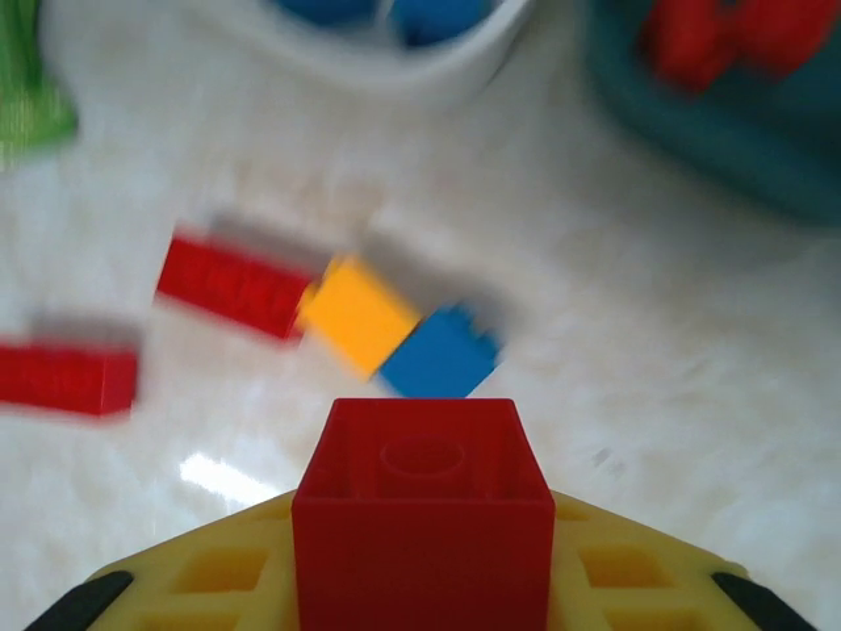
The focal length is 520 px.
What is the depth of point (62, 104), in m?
0.245
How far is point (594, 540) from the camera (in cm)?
6.9
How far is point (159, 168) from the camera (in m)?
0.246
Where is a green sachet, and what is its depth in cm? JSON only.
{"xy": [36, 112], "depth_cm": 24.4}
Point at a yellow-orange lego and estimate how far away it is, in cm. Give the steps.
Position in the image: (355, 309)
Edges: (321, 284), (395, 347)
Size in pixels = sqrt((395 - 321)^2 + (347 - 284)^2) = 97 px
Actual size: about 3.8 cm
Depth = focal length * actual size / size in pixels = 520 * 3.8 / 97 = 20.4 cm
